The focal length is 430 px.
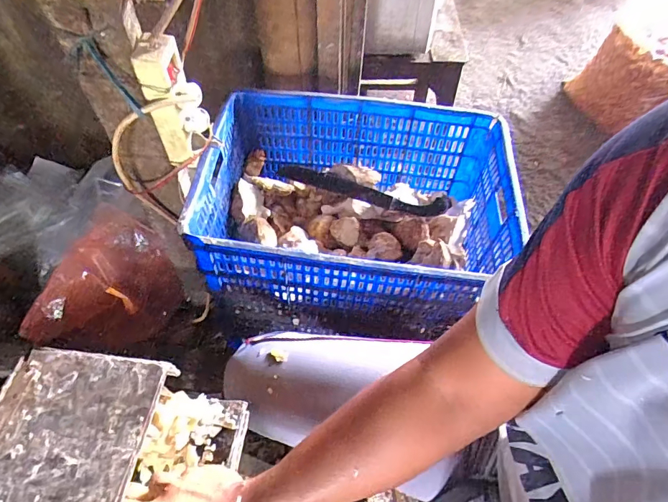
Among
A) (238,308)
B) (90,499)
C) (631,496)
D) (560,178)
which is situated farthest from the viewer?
(560,178)

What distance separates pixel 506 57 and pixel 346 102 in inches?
51.87

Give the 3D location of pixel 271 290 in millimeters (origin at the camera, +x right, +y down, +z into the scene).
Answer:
(-124, 78, 849)

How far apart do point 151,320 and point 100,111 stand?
723 millimetres

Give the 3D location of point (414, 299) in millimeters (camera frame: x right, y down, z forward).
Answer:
(153, 92, 804)

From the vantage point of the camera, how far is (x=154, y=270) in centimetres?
127.3

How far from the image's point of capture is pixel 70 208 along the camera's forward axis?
115.6 cm

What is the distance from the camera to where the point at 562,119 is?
1.712 metres

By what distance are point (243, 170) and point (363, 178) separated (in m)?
0.299

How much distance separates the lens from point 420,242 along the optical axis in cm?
93.4

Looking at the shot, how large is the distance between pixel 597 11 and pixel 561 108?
2.071ft

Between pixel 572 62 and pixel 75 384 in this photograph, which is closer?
pixel 75 384

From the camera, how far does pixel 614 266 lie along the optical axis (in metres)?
0.268

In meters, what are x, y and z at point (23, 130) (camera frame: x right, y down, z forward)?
(-0.969, -0.375, 1.328)

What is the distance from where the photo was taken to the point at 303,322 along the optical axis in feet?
3.136

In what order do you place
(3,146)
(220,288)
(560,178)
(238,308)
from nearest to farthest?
(220,288) < (238,308) < (3,146) < (560,178)

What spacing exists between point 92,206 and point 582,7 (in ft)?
7.282

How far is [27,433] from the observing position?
1.380 ft

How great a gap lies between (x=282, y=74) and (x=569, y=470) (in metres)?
1.009

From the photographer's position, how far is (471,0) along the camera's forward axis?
76.30 inches

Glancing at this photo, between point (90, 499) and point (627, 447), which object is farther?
point (90, 499)

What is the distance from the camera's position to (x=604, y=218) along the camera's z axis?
0.875 feet

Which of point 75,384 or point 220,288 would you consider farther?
point 220,288
